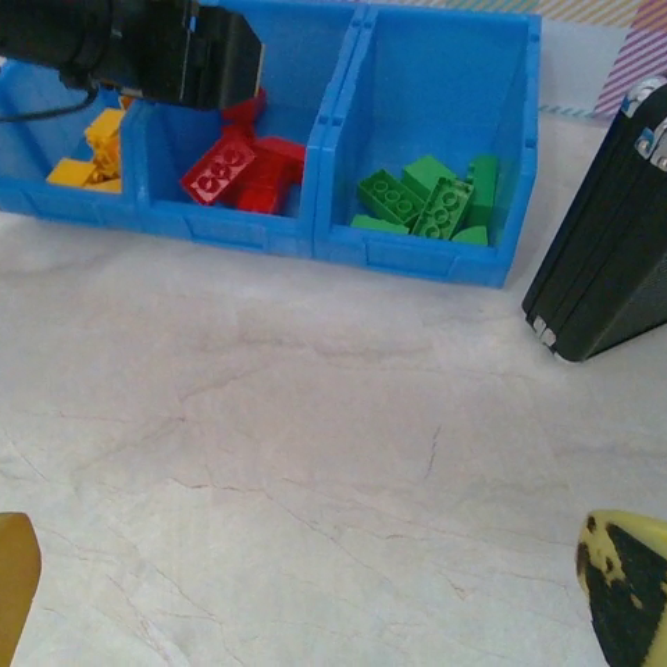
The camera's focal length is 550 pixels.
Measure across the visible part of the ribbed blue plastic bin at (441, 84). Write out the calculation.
True span ≈ 14.8 cm
Edge pixels: (330, 129), (535, 154)
Span in pixels = √((535 - 330)² + (154 - 129)²) = 207 px
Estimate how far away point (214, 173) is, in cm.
48.7
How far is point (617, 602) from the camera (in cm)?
8.3
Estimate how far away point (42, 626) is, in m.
0.346
